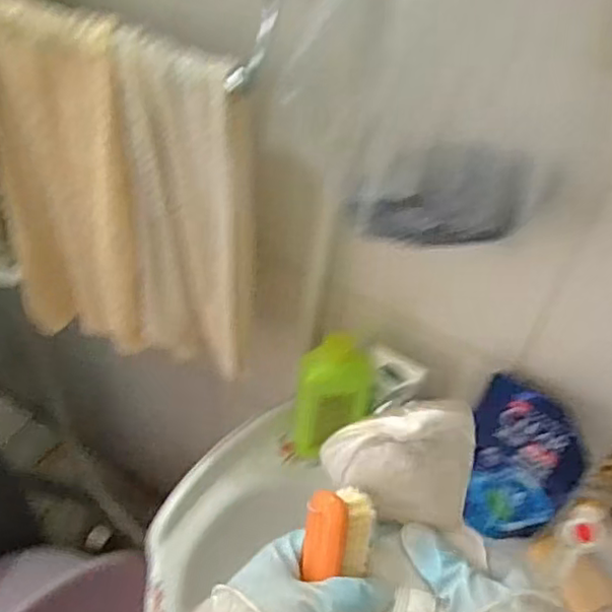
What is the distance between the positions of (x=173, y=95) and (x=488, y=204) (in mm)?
249

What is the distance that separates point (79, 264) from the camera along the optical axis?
70.3 cm

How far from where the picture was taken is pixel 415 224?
0.500 metres

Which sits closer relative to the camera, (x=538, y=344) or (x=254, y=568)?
(x=254, y=568)

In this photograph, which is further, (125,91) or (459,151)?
(125,91)

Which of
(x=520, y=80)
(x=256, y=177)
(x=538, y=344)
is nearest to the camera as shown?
(x=520, y=80)

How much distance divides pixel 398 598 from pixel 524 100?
31.8 centimetres

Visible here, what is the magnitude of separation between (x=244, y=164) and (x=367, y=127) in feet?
0.360

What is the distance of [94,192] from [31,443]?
51.46 inches

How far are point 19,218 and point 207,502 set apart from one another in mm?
371

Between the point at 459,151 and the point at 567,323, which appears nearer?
the point at 459,151

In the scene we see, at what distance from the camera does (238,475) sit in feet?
2.375

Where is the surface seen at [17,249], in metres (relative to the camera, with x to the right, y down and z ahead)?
(-0.327, -0.065, 0.719)

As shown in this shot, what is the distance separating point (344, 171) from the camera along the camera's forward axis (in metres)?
0.501

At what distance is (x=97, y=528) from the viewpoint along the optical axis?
1389mm

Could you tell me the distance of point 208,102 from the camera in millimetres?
487

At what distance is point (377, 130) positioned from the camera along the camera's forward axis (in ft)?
1.553

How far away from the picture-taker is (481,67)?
42.3cm

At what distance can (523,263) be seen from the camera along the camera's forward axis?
0.572 metres

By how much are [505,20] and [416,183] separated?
115 millimetres

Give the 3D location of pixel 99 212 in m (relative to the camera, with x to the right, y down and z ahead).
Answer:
(-0.194, -0.087, 0.603)

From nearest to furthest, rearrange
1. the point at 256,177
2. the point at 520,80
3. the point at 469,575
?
1. the point at 469,575
2. the point at 520,80
3. the point at 256,177

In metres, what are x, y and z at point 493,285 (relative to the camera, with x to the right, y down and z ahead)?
(0.169, -0.017, 0.608)
